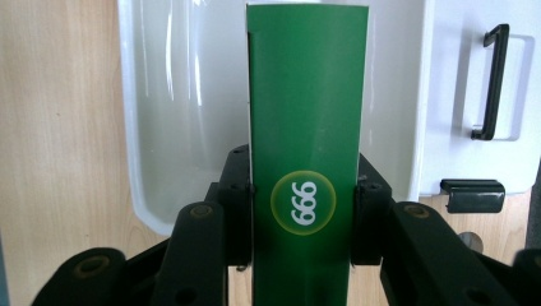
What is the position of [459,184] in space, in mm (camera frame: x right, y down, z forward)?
(201, 33, 291)

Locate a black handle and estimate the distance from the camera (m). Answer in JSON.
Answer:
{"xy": [494, 82], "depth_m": 0.247}

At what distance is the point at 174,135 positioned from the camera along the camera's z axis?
276mm

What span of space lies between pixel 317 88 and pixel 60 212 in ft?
1.016

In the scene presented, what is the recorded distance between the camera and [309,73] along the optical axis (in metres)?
0.070

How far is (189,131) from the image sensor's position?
10.90 inches

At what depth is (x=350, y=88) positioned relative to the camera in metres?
0.071

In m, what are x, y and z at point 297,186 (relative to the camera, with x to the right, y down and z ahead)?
(0.008, 0.009, 0.076)

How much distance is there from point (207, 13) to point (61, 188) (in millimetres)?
222

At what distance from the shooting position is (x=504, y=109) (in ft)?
0.971

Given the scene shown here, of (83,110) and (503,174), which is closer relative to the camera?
(83,110)

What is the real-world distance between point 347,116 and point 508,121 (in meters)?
0.329

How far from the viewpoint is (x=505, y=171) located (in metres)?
0.305

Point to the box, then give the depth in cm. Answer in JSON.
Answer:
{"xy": [306, 115], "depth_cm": 7.2}

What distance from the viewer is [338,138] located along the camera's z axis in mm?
73

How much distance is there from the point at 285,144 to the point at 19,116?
0.992ft

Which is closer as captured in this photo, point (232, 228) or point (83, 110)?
point (232, 228)

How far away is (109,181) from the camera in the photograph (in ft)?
0.906

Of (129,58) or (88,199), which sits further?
(88,199)

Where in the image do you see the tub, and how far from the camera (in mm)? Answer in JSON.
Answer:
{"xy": [165, 128], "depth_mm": 273}
